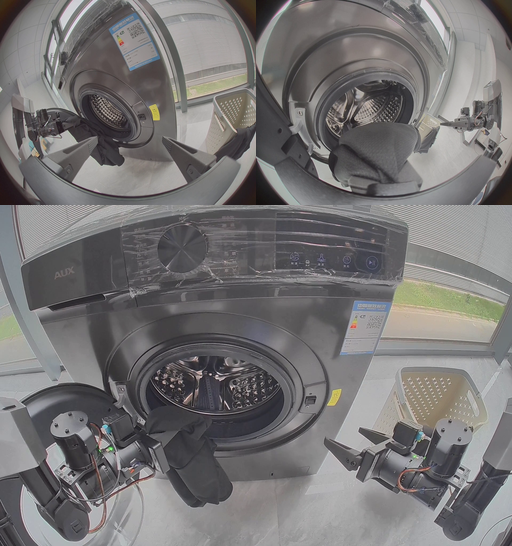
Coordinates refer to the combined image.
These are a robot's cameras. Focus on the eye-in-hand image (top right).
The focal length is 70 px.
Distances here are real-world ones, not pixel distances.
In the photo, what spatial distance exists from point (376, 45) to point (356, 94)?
335 mm

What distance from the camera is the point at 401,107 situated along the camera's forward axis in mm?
321

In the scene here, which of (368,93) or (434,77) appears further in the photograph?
(368,93)

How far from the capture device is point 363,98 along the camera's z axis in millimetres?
428

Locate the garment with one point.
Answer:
(379,149)

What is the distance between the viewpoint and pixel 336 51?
7.4 centimetres

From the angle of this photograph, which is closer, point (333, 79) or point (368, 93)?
point (333, 79)

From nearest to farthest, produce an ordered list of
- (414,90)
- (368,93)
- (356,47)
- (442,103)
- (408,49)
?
1. (356,47)
2. (408,49)
3. (414,90)
4. (368,93)
5. (442,103)

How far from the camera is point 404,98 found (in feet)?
0.88

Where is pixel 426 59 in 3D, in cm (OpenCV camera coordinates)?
(12.4, -12.5, 16.2)

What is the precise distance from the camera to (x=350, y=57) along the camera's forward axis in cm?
9.1

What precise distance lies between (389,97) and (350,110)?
31.6 cm

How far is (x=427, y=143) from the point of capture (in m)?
0.50

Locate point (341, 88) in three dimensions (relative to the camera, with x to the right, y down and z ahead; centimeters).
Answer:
(-6.9, -2.3, 10.2)

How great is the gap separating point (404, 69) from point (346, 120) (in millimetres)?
479

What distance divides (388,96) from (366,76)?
1.468ft

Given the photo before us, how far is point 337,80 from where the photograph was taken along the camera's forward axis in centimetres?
9.5

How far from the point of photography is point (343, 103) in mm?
394
